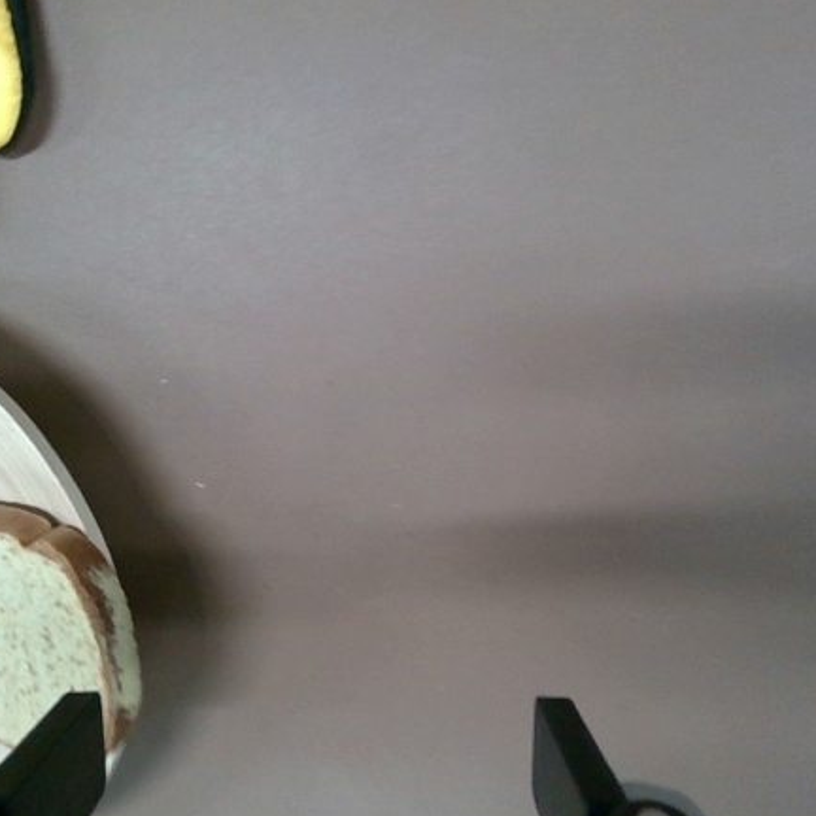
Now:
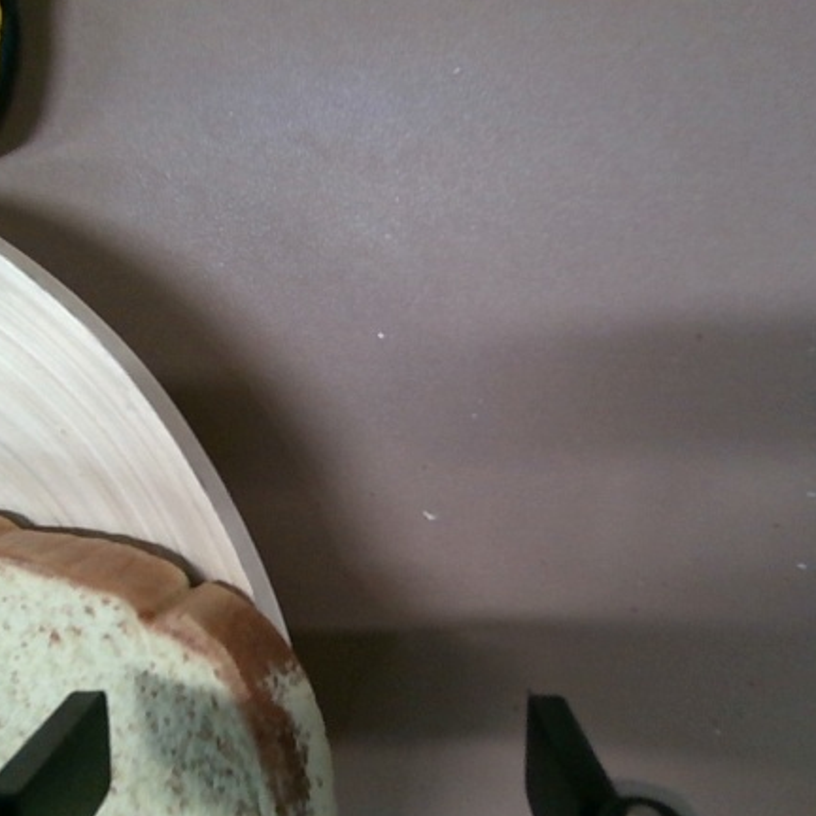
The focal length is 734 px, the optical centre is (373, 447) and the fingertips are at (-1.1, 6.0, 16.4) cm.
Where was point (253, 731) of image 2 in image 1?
[80, 598]
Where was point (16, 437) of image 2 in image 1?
out of view
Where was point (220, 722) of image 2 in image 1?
[65, 596]
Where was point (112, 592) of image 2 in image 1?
[5, 532]
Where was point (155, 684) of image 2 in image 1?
[31, 580]
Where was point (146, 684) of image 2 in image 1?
[27, 581]
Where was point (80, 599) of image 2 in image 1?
out of view
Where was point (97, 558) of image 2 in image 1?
out of view
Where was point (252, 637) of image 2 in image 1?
[81, 551]
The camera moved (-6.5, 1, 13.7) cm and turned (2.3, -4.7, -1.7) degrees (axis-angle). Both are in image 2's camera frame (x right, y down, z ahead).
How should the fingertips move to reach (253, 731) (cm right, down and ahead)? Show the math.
Match in image 1: (80, 598)
Lens distortion: small
With the camera's turn undone = (80, 598) rotated by (-2.3, 4.7, 1.7) degrees = (141, 616)
Parallax in y = 616 - 731 = -115 px
Pixels from centre = 616 - 447 = 169 px
Depth = (focal length * move down - pixels from centre * move ahead) / parallax = (734 * 1 - 169 * 13.7) / (-115) = (734 - 2315.3) / (-115) = -1581.3 / (-115) = 13.8 cm
Right of the camera = (x - centre x) * depth / focal length = (253 - 373) * 13.8 / 734 = -2.3 cm
Down from the camera = (y - centre y) * depth / focal length = (731 - 447) * 13.8 / 734 = 5.3 cm
Offset = (right, down, depth) - fingertips = (-2.3, 5.3, 13.8) - (-1.1, 6.0, 16.4) = (-1.2, -0.7, -2.6) cm
Between the fingers? yes
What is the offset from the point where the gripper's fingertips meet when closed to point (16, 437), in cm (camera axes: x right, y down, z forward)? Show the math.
Match in image 1: out of view, so can't triangulate
Depth ≈ 18.5 cm
Right of the camera = (x - centre x) * depth / focal length = (16 - 373) * 18.5 / 734 = -9.0 cm
Down from the camera = (y - centre y) * depth / focal length = (437 - 447) * 18.5 / 734 = -0.3 cm
Offset = (right, down, depth) - fingertips = (-9.0, -0.3, 18.5) - (-1.1, 6.0, 16.4) = (-7.9, -6.3, 2.1) cm
Between the fingers? no
